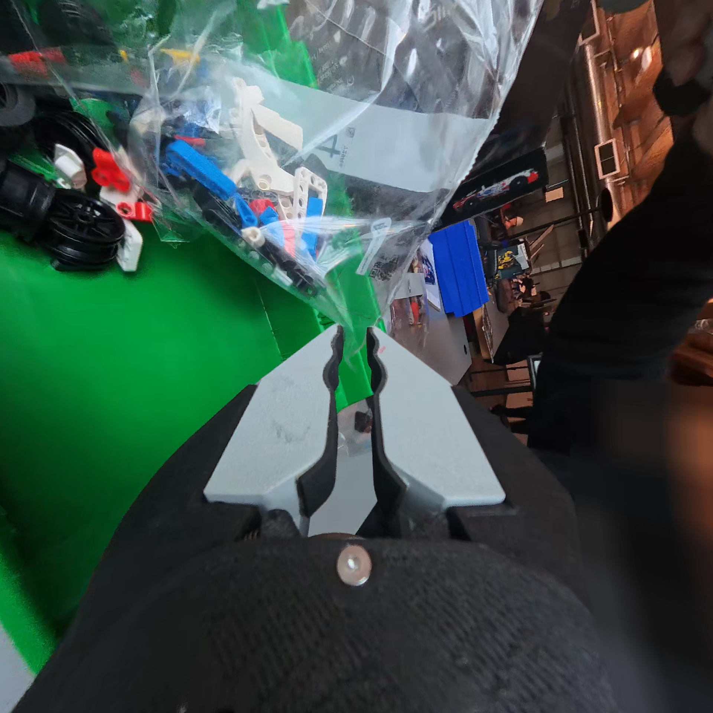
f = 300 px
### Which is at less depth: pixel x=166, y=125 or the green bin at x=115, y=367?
pixel x=166, y=125

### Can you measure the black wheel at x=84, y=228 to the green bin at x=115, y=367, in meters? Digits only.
0.070

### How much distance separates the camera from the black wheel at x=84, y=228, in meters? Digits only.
0.147

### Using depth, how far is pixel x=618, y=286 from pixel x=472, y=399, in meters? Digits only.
0.286

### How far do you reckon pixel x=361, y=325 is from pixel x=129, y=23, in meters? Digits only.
0.145

